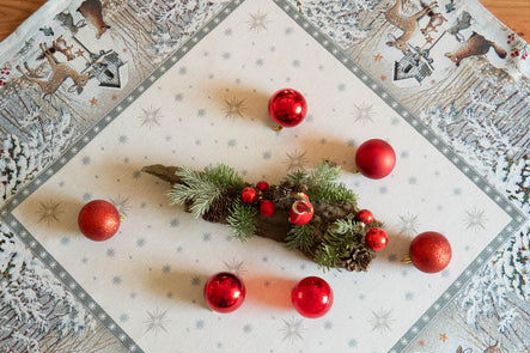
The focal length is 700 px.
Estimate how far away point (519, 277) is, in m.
1.093
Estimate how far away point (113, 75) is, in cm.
113.0
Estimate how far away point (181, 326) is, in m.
1.070
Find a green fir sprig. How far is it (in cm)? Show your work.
Pixel: (203, 187)
Edge pixels: (169, 198), (239, 175)
Span in pixels = sqrt((239 - 169)**2 + (198 - 175)**2) = 74 px
Actual span ~ 10.9 cm
Depth = focal length * actual span / span in pixels = 700 * 10.9 / 74 = 103.1 cm
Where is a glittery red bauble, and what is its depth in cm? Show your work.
Pixel: (430, 251)
Edge pixels: (409, 247), (450, 257)
Span in pixels = sqrt((450 - 409)**2 + (257 - 247)**2) = 42 px
Actual span ~ 6.2 cm
Depth = focal length * actual span / span in pixels = 700 * 6.2 / 42 = 103.3 cm
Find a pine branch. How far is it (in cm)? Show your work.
Pixel: (242, 220)
Edge pixels: (241, 200), (243, 239)
Span in pixels = sqrt((243 - 241)**2 + (239 - 200)**2) = 39 px
Actual span ~ 5.8 cm
Depth = focal length * actual span / span in pixels = 700 * 5.8 / 39 = 104.1 cm
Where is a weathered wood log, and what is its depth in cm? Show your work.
Pixel: (282, 217)
Edge pixels: (141, 169), (373, 253)
Span in pixels = sqrt((373 - 141)**2 + (253 - 169)**2) = 247 px
Actual span ~ 35.5 cm
Depth = focal length * actual span / span in pixels = 700 * 35.5 / 247 = 100.6 cm
